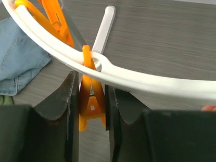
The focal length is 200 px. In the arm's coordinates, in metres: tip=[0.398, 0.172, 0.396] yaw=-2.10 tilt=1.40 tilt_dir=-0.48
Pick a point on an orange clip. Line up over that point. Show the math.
Orange clip: at (91, 98)
Spot straight below the gripper: (95, 78)
Offset right in the image ≈ 0.003 m
Offset up in the image ≈ -0.020 m
Image right, in the arm's axes = (cos(yaw), sin(yaw)) = (cos(-2.10), sin(-2.10)) = (-0.505, -0.863)
Image up, in the arm's axes = (-sin(yaw), cos(yaw)) = (0.863, -0.505)
Move = offset right × image right + offset up × image up = 0.003 × (-0.505, -0.863) + (-0.020) × (0.863, -0.505) = (-0.019, 0.008) m
Goal = tip + move = (0.398, 0.172) + (-0.019, 0.008) = (0.379, 0.180) m
Distance to move = √((-0.019)² + 0.008²) = 0.021 m
Lined up before moving (within 0.02 m)? 0.021 ≥ 0.02, so no
